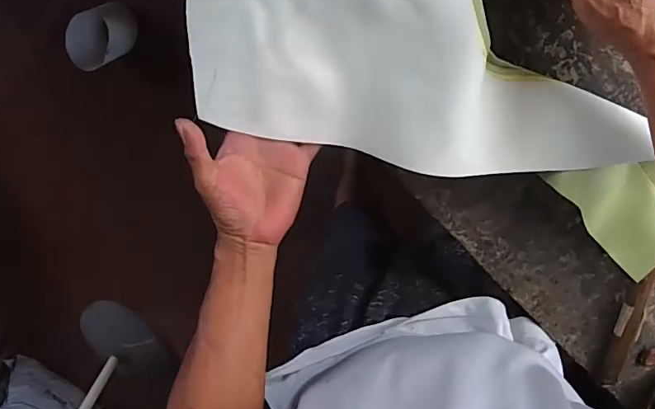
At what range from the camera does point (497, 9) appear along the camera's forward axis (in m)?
0.372

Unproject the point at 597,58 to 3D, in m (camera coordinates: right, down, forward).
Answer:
(0.231, -0.123, 0.378)

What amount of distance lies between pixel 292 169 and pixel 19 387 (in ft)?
6.938

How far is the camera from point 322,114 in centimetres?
41.9

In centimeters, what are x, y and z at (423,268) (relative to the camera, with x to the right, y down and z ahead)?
(12.0, 8.2, 63.5)

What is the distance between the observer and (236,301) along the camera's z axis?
42.4 centimetres

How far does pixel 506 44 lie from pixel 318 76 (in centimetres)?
16.0

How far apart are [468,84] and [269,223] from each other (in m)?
0.203

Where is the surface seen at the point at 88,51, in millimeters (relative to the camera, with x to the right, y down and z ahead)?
(-601, -351, 1110)

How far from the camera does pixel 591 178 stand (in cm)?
40.6

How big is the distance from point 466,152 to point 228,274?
0.732 feet

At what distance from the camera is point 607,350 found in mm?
523

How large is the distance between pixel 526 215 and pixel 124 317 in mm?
1985

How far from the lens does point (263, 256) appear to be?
0.439 meters

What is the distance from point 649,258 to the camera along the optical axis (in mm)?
437

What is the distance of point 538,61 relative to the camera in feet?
1.285

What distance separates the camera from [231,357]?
409 mm
